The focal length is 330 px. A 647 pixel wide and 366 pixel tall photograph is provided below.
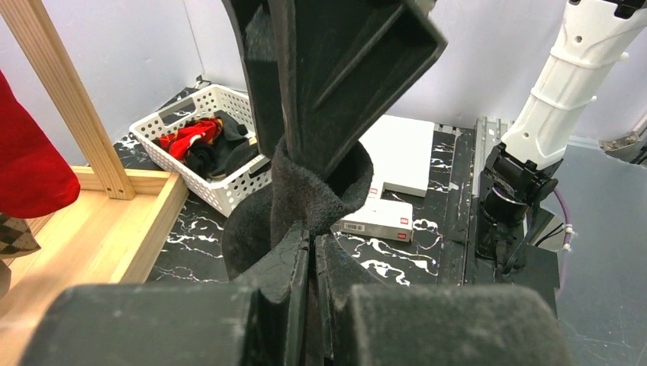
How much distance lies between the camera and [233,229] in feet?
0.606

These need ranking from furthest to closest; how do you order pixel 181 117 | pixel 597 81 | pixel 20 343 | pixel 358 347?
pixel 181 117, pixel 20 343, pixel 597 81, pixel 358 347

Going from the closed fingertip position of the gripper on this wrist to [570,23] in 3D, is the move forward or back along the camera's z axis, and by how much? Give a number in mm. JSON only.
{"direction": "forward", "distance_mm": 183}

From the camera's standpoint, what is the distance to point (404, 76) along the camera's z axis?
127mm

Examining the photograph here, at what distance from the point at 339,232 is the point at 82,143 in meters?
0.428

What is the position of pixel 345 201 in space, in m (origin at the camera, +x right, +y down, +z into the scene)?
(0.012, 0.006, 0.139)

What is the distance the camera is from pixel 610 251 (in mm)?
504

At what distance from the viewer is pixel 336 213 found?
0.127m

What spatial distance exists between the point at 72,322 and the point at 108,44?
823 mm

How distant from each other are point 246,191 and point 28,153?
0.276 m

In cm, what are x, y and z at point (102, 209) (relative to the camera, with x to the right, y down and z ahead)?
(-38.2, 4.1, 58.1)

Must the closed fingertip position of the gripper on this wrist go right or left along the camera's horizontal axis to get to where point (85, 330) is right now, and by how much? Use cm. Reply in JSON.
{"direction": "left", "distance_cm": 1.9}

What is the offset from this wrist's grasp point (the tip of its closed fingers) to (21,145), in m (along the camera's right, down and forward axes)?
(-0.313, -0.061, 0.197)

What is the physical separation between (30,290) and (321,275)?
583mm

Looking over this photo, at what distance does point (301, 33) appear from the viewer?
0.379 feet

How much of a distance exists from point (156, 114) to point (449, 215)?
23.36 inches

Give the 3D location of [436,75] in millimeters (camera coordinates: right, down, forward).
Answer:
(261, -244, 719)

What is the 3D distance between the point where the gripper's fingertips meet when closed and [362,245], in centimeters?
38.8

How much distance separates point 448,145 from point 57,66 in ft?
2.223

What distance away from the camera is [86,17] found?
0.620 m

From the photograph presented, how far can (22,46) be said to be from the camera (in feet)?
1.306

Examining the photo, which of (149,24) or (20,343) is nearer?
(20,343)

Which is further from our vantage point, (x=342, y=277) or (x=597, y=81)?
(x=597, y=81)

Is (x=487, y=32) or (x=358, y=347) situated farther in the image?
(x=487, y=32)

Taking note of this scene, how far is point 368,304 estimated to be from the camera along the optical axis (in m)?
0.032

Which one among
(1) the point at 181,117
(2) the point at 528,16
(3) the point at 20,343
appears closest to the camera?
(3) the point at 20,343

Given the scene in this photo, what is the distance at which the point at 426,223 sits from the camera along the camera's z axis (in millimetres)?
554
